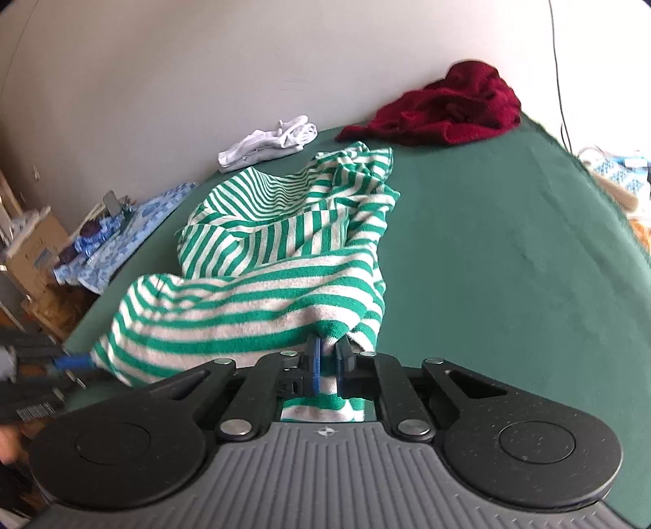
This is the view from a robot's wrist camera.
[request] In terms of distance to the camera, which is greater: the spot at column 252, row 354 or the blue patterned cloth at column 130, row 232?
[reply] blue patterned cloth at column 130, row 232
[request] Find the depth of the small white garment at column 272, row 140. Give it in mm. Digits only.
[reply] 631
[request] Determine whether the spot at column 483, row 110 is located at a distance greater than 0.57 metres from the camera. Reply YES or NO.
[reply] NO
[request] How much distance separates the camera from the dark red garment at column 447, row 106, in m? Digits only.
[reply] 0.441
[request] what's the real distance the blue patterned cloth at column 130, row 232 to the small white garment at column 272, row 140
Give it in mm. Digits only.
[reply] 491
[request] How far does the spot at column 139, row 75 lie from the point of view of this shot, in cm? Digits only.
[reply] 68.3
